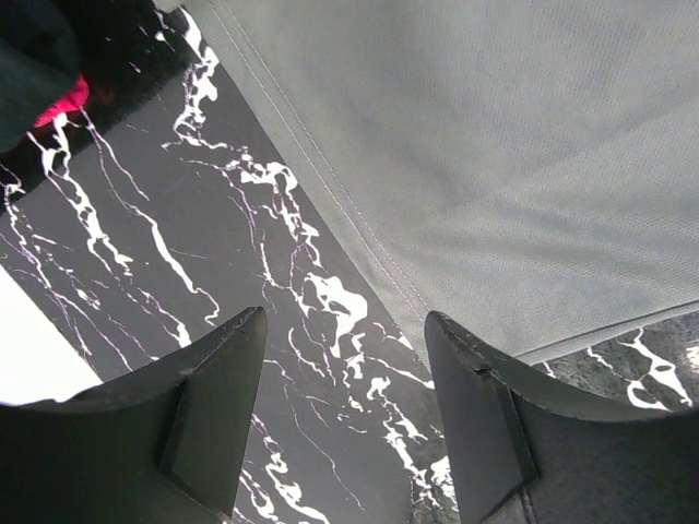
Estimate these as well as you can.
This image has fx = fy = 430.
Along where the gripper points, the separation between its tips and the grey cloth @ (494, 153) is 7.4 centimeters.
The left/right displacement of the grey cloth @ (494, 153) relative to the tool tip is 6.3 centimeters right.
